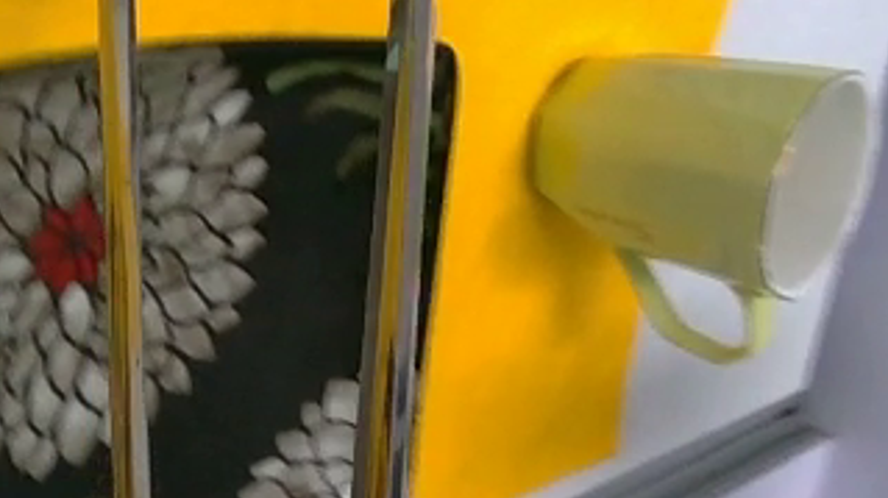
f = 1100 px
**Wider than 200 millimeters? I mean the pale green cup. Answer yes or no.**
no

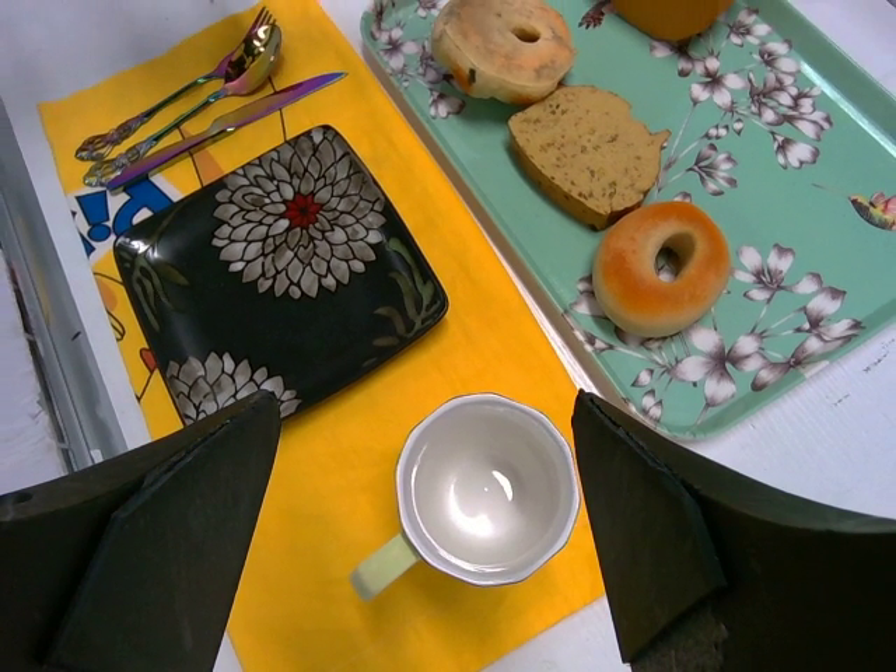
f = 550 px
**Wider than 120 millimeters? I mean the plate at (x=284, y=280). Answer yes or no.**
yes

